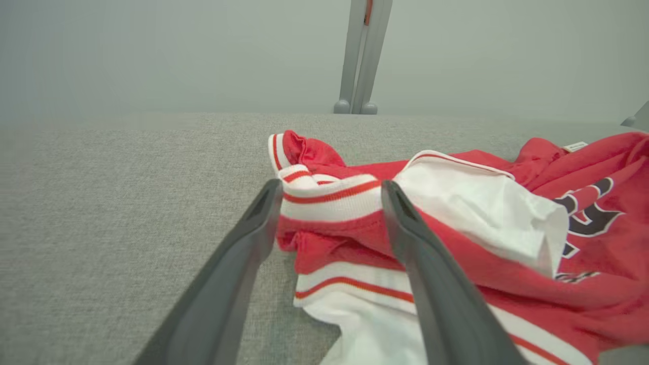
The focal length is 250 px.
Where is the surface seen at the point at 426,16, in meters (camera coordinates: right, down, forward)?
(0.210, -0.323, 0.497)

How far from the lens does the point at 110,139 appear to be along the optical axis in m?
0.235

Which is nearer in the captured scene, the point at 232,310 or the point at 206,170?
the point at 232,310

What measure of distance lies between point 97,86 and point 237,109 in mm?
300

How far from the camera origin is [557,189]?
17.9cm

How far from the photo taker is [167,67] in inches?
20.29

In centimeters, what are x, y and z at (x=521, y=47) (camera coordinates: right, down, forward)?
(46.7, -29.9, 56.2)

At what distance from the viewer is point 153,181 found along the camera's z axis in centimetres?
19.4

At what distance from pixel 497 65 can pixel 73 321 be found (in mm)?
797

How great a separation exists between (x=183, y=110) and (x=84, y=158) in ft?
1.370

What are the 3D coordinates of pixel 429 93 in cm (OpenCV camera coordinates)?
(26.5, -20.3, 61.6)

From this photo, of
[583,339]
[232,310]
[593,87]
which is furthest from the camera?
[593,87]

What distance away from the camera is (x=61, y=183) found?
0.186 meters

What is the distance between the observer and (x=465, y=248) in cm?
12.7

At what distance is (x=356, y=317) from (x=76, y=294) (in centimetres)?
15.5

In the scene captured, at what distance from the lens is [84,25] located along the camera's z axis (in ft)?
1.454

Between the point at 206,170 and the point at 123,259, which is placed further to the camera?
the point at 206,170

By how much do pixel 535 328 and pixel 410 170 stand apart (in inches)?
4.20

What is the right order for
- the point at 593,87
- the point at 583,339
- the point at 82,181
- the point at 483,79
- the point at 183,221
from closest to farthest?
the point at 583,339 < the point at 183,221 < the point at 82,181 < the point at 483,79 < the point at 593,87

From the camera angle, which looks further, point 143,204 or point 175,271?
point 143,204

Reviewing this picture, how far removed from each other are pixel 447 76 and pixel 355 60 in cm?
23.2

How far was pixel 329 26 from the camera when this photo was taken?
49.9 cm

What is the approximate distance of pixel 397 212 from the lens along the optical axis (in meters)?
0.085
